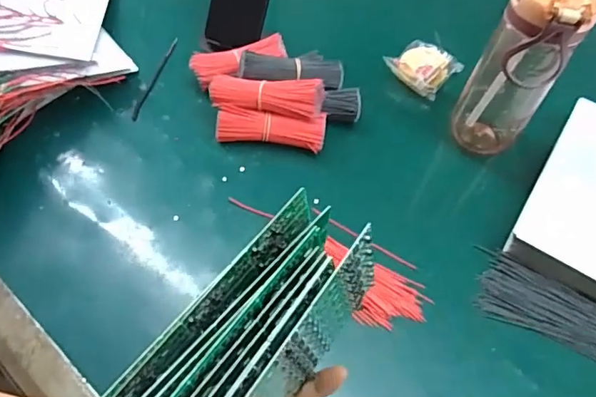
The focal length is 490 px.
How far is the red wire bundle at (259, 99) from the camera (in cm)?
54.3
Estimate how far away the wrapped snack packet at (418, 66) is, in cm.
63.1
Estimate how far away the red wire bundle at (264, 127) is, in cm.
55.4
